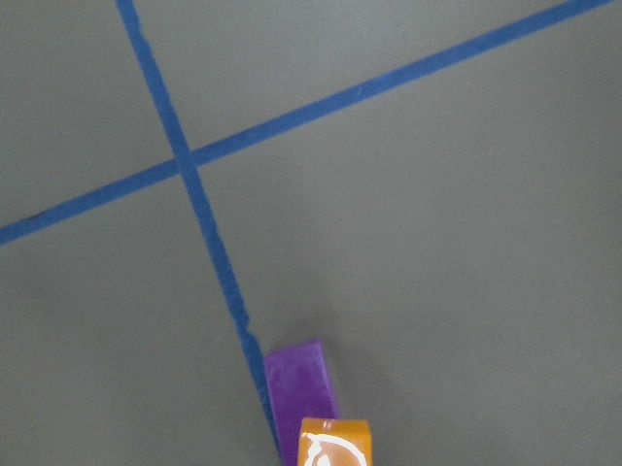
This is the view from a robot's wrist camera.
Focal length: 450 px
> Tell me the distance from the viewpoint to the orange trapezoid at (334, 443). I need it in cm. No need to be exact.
I'd say 20 cm.
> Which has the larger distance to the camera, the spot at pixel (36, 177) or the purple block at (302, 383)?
Probably the spot at pixel (36, 177).
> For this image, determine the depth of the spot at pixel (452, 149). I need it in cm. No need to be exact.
The spot at pixel (452, 149) sits about 26 cm away.
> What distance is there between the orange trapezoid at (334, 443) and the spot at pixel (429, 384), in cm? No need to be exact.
Somewhere around 8 cm.
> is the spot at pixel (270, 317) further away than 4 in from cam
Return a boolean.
true
